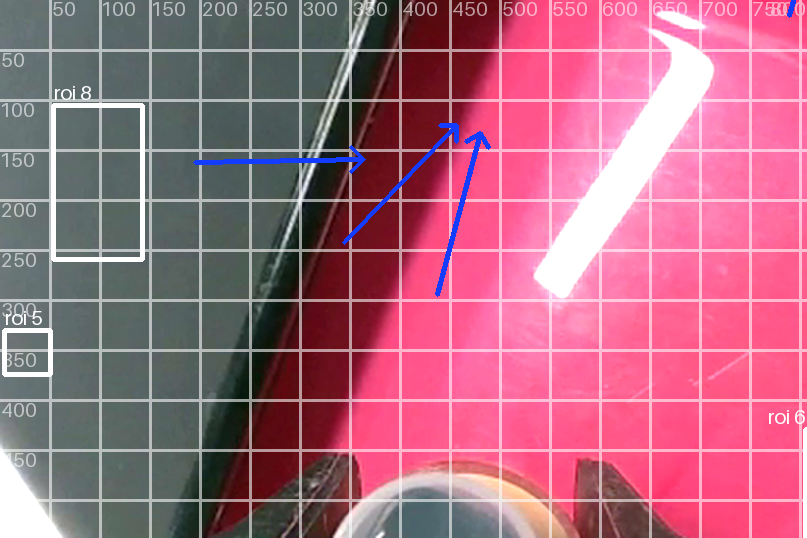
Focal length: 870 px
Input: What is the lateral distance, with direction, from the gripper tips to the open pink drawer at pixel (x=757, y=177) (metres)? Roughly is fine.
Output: right: 0.05
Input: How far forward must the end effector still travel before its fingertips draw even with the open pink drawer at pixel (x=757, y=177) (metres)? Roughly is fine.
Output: 0.05
